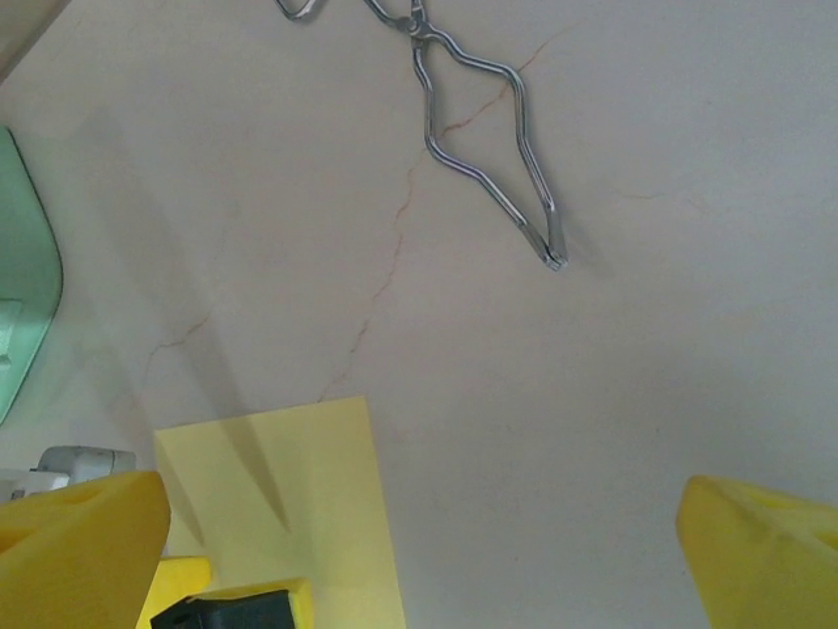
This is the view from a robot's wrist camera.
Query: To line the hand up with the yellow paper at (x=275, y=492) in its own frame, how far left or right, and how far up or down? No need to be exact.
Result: Left by 3 in, down by 5 in
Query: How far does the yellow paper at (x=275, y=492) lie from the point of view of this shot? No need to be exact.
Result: 11 in
